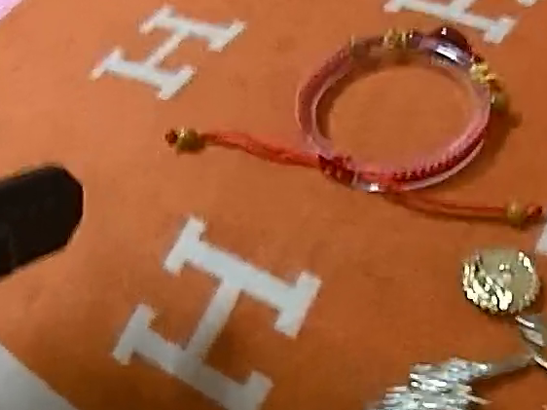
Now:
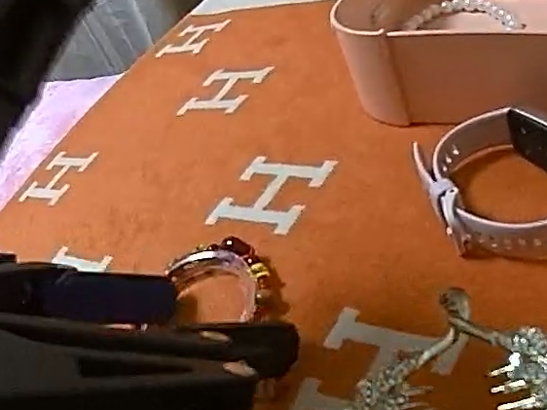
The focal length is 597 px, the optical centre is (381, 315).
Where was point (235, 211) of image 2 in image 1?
[424, 5]
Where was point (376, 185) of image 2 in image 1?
out of view
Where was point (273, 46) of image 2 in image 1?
out of view
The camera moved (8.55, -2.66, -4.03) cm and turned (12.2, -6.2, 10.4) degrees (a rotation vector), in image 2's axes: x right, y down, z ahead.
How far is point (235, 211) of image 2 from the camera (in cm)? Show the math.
Same point in image 1: (424, 5)
Lens distortion: too large to triangulate
Depth ≈ 25.5 cm
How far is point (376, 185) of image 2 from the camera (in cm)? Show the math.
Same point in image 1: out of view, so can't triangulate
Depth ≈ 24.1 cm
